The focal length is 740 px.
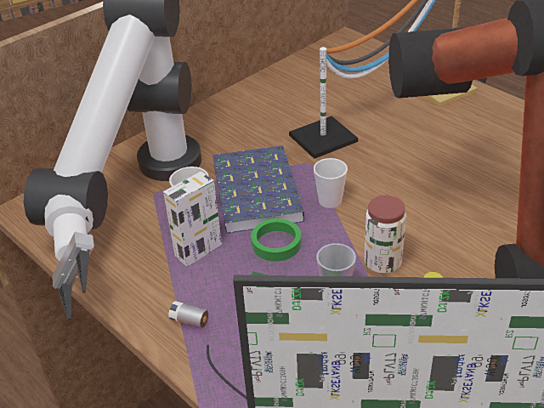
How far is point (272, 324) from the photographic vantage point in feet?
2.466

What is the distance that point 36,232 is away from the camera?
150.5 centimetres

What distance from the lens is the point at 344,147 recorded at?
66.12 inches

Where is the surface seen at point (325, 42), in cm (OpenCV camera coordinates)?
(15.1, -45.4, 206.7)

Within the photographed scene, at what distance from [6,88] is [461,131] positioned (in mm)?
992

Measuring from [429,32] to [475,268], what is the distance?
451 millimetres

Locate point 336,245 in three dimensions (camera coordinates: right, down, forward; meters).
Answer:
(0.114, 0.073, 1.309)

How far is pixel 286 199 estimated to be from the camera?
1503 mm

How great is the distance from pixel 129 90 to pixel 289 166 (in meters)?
0.388

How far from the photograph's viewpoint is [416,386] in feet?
2.634

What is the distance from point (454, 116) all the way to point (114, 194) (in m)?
0.812

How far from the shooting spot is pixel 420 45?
3.870ft

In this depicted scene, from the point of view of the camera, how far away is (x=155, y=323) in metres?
1.304

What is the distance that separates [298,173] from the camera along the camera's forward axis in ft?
5.285

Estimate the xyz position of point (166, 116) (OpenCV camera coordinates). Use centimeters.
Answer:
(-21.9, -18.2, 153.9)

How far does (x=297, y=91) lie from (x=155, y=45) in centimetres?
52.8

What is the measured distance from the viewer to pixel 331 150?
166.0cm

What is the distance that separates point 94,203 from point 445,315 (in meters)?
0.807
